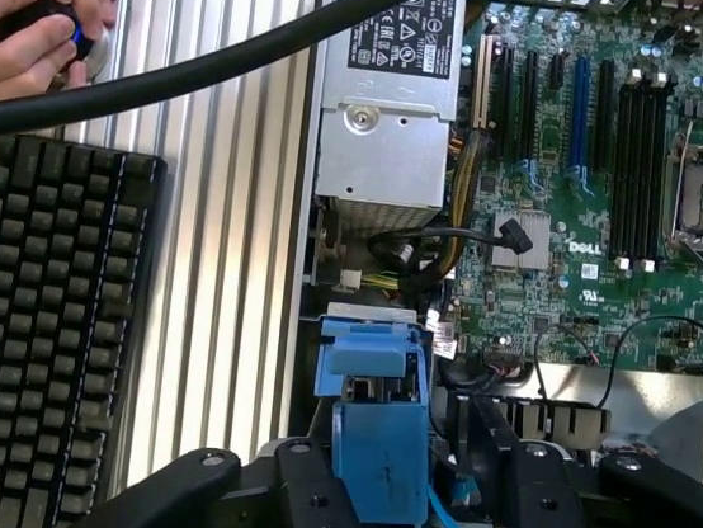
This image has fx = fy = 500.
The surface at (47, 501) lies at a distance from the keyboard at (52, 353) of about 107 mm.
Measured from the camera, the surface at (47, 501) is 362 mm away.
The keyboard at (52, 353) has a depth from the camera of 373 mm.
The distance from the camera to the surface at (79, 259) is 376 mm.
